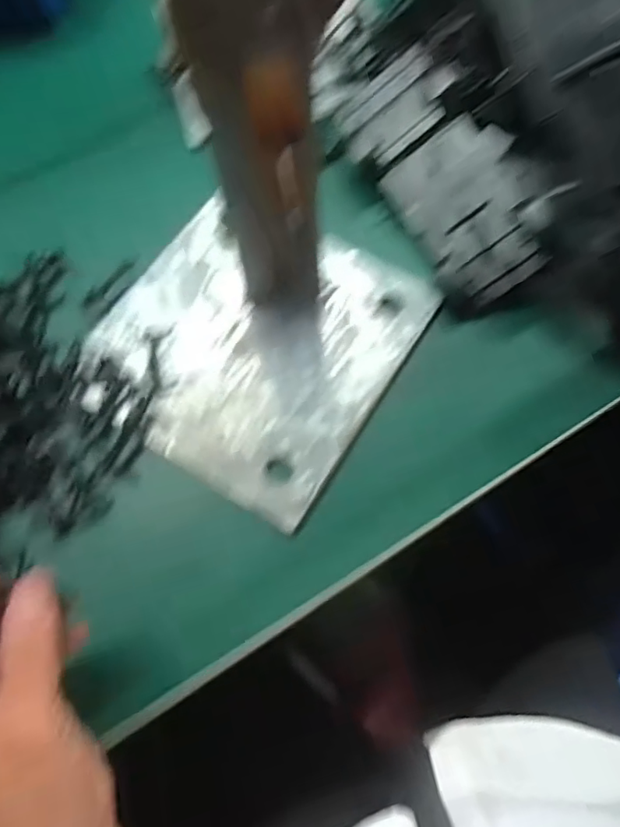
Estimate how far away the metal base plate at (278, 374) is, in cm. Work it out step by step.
Edges: (330, 236), (182, 469)
True size ≈ 19.1 cm
Apparent size = √((330 - 182)² + (469 - 236)²) = 276 px
Focal length ≈ 570 px
Depth = focal length · true size / apparent size = 570 · 19.1 / 276 = 39.4 cm
